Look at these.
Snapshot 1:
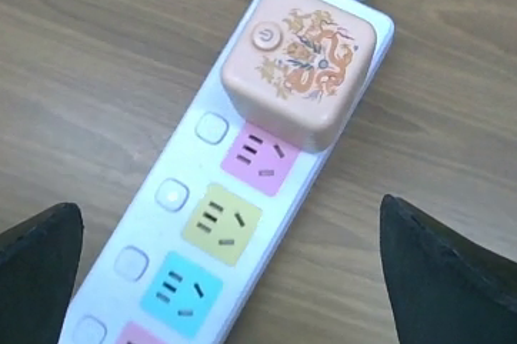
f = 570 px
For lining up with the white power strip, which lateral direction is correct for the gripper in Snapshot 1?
left
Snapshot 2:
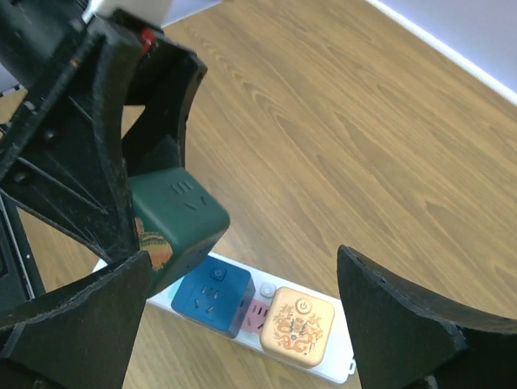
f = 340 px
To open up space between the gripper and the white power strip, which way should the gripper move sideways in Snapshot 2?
left
